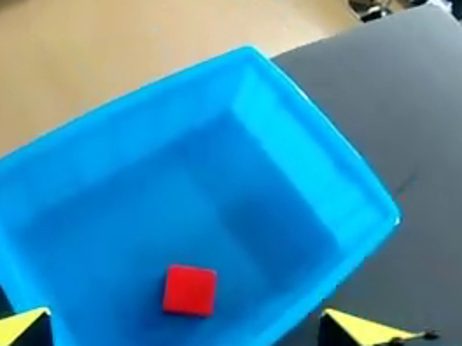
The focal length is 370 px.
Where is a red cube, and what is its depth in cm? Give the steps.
Position in the image: (191, 289)
Endpoints: (162, 288), (214, 294)
Span in the image = √((214 − 162)² + (294 − 288)²) = 52 px
Real span ≈ 3.2 cm
Distance from the camera = focal length × real span / span in the image = 370 × 3.2 / 52 = 22.8 cm
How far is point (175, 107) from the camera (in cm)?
25.9
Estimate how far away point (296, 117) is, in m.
0.254
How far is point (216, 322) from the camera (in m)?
0.238
